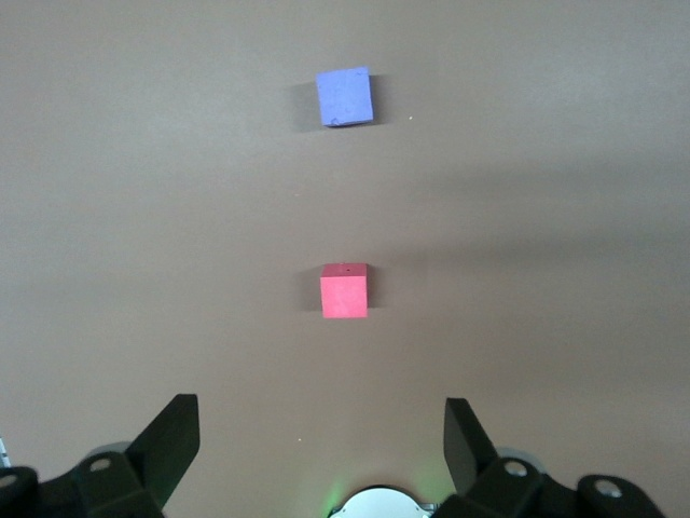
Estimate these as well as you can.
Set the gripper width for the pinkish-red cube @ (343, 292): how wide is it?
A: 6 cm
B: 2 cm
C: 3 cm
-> A
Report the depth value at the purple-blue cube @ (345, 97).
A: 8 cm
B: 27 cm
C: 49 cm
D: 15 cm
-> C
